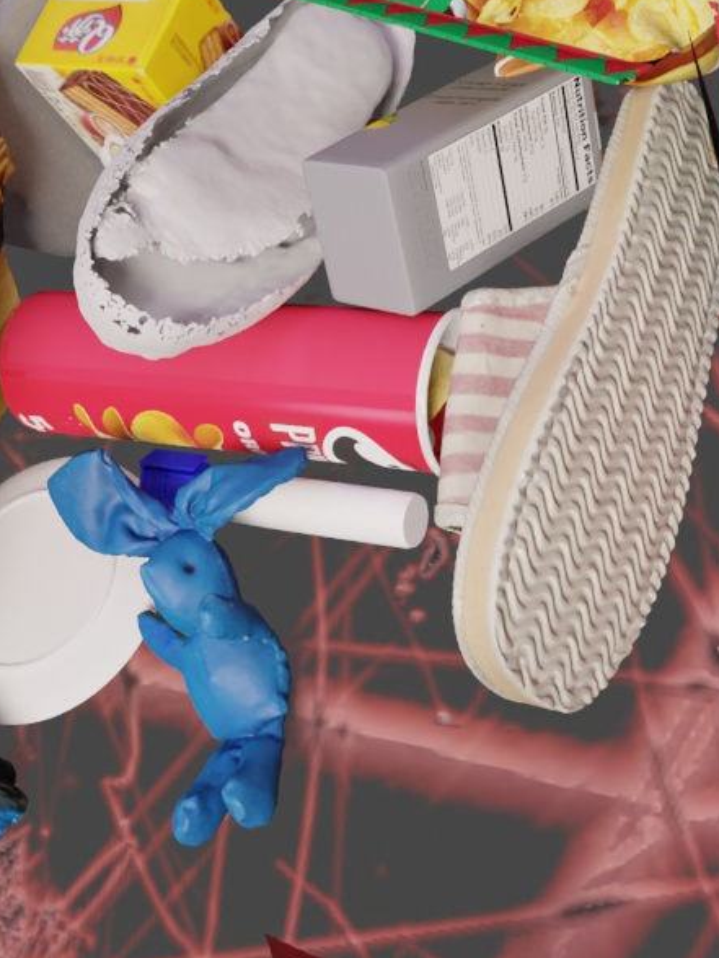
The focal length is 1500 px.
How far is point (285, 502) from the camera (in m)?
0.634
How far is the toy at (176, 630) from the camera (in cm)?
60.0
